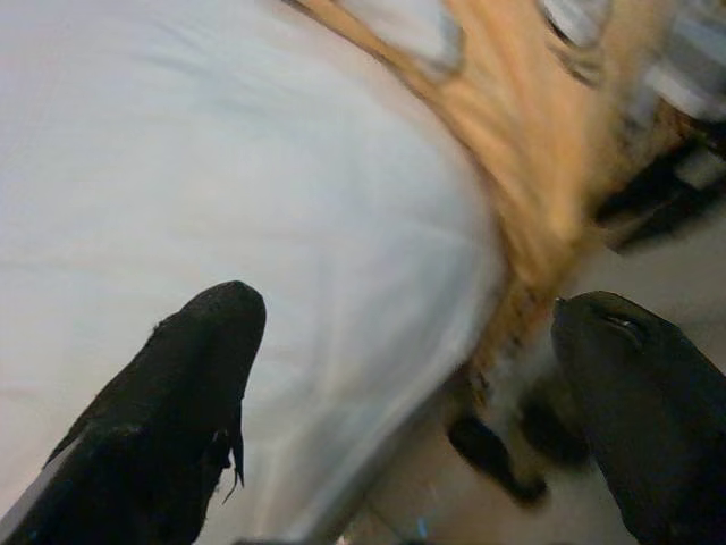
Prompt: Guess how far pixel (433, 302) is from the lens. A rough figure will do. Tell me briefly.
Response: Pixel (433, 302) sits about 29 centimeters away.

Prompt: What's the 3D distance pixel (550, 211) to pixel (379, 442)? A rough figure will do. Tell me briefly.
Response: About 20 centimeters apart.

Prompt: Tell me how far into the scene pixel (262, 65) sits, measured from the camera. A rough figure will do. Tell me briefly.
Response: Depth: 31 centimeters.

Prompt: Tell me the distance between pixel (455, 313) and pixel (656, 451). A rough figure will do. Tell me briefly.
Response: Looks like 24 centimeters.

